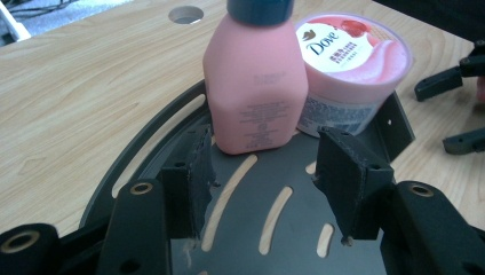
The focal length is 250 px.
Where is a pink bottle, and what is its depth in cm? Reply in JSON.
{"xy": [256, 83], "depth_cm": 15.2}
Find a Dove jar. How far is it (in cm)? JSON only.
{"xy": [356, 54], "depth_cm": 19.2}
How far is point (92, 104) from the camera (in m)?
0.25
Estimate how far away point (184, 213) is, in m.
0.08
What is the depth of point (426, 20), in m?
1.02
